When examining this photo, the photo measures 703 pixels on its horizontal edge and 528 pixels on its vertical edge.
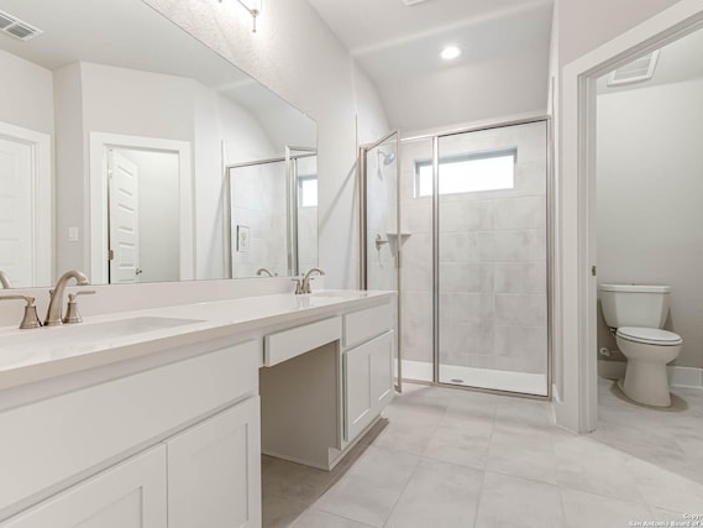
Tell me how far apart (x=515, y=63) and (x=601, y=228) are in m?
1.46

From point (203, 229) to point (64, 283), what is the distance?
630mm

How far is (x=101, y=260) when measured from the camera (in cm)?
118

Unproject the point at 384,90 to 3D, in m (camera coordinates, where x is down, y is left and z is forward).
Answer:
(-1.54, -0.29, 3.37)

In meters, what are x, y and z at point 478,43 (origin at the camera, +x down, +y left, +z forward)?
(-1.60, -0.92, 2.78)

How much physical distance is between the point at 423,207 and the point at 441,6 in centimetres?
144

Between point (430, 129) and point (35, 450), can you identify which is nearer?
point (35, 450)

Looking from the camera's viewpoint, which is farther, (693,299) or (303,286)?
(693,299)

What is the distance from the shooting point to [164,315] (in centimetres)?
121

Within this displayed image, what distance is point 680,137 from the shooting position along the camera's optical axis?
9.38 feet

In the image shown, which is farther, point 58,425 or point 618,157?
point 618,157

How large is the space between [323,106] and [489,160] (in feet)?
4.67

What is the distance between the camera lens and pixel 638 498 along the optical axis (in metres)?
1.49

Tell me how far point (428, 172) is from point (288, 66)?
5.11 feet

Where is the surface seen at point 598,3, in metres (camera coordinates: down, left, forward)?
(-1.32, -1.25, 1.95)

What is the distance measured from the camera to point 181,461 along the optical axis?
85 cm

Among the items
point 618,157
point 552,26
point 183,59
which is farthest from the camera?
point 618,157

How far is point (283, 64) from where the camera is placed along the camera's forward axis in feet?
6.86

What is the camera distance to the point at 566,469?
1709mm

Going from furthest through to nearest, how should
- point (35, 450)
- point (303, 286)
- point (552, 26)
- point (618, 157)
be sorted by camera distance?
point (618, 157)
point (552, 26)
point (303, 286)
point (35, 450)

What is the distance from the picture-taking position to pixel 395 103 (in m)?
3.44

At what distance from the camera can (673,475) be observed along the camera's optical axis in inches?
65.3

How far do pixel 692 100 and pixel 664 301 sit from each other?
58.0 inches
